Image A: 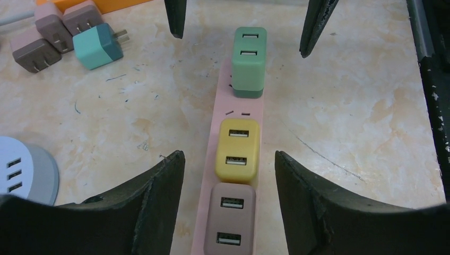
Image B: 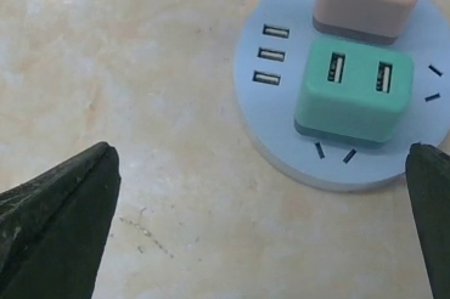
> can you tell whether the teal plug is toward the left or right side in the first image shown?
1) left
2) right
1
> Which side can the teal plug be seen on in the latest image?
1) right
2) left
1
